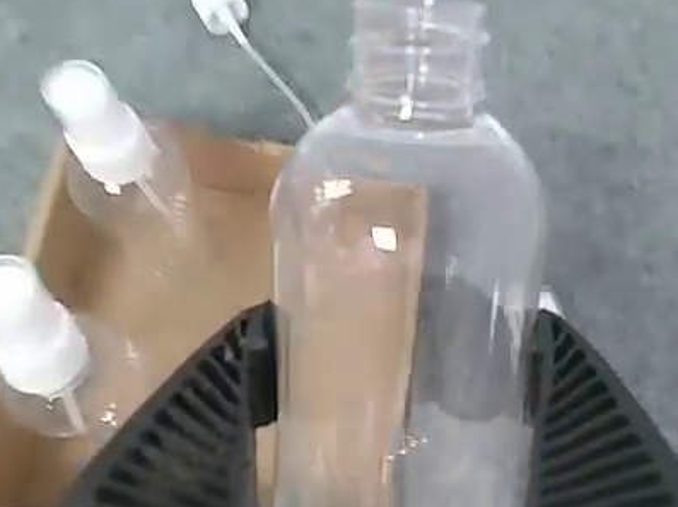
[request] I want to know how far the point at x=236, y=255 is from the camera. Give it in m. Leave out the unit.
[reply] 0.406
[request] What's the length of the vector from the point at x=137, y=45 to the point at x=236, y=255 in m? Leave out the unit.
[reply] 0.140
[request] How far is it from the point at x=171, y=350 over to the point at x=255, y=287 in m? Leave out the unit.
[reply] 0.049
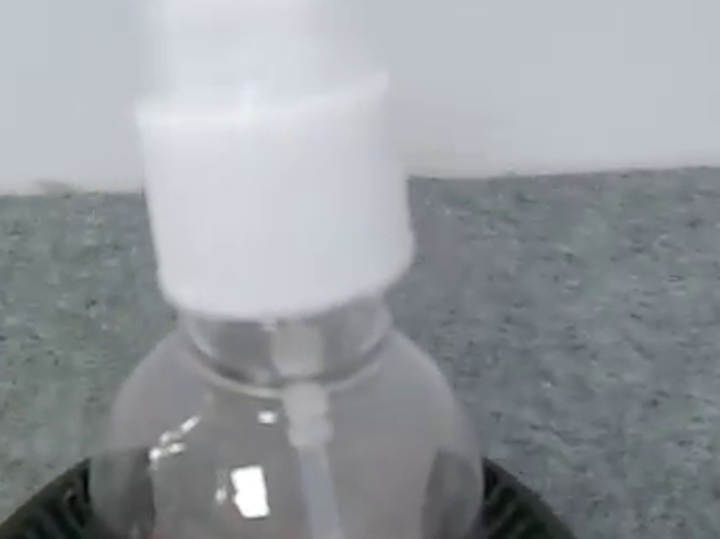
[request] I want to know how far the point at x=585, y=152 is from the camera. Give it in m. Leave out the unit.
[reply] 0.362
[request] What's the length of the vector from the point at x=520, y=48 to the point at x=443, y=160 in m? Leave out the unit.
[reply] 0.053
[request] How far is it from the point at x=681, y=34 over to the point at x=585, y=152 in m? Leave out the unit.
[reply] 0.054
